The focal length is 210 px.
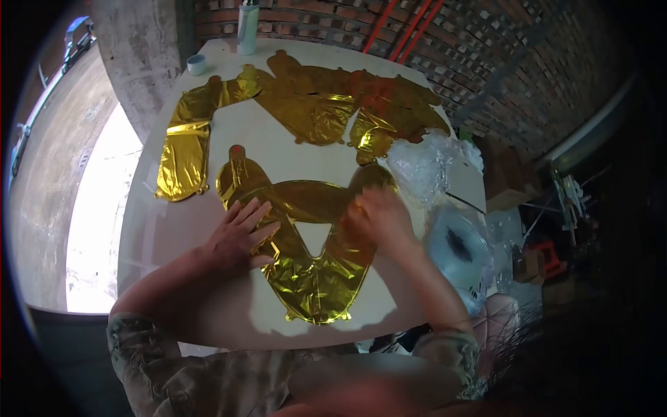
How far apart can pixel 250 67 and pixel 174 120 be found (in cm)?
29.2

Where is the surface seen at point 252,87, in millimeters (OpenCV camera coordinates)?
(-237, -319, 508)

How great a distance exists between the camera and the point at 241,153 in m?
0.428

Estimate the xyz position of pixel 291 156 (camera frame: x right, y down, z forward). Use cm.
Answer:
(-10.0, -9.9, 46.1)

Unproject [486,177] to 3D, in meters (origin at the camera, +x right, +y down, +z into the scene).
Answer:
(1.064, -0.166, 1.245)

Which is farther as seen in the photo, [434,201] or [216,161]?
[434,201]

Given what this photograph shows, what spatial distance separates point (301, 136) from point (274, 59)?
371 millimetres

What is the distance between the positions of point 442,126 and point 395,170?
0.363 m

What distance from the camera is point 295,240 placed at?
39.8cm

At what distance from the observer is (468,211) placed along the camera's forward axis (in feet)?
1.775

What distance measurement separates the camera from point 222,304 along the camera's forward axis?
29.3 cm

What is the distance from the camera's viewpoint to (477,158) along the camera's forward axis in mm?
1148

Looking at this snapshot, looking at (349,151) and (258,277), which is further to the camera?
(349,151)

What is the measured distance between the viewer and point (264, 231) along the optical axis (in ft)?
1.177

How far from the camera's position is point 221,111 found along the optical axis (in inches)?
17.61

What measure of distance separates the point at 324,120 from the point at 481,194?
1.816 feet

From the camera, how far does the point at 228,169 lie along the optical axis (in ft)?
1.331

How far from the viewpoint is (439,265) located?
0.440 m

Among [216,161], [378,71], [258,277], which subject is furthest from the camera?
[378,71]

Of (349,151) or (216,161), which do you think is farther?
(349,151)

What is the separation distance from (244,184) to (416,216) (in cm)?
40.0

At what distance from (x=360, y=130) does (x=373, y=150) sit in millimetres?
68

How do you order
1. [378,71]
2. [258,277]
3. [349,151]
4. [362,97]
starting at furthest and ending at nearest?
[378,71], [362,97], [349,151], [258,277]
